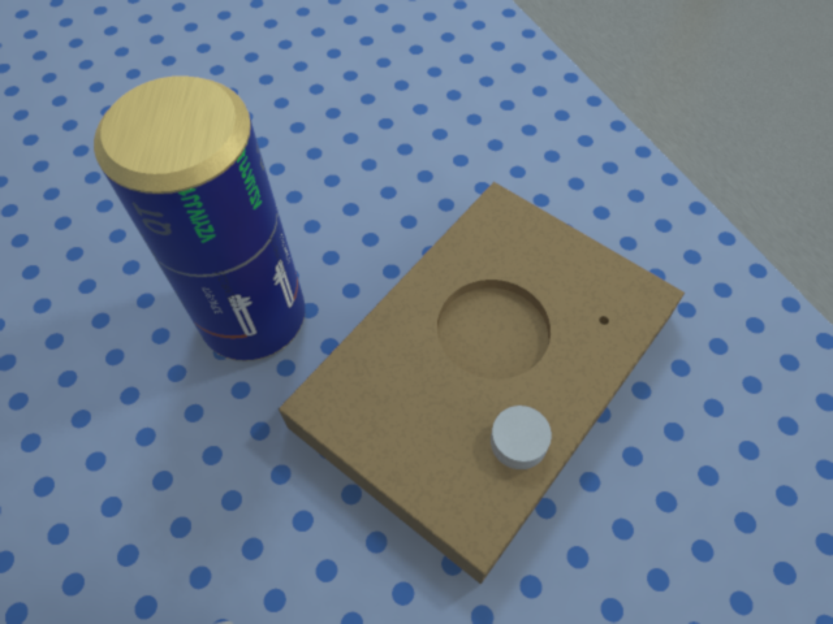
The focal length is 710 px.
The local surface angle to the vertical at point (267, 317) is 0°.
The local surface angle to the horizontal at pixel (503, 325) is 0°.
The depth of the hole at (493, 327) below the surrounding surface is 8 mm.
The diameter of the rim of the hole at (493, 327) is 52 mm.
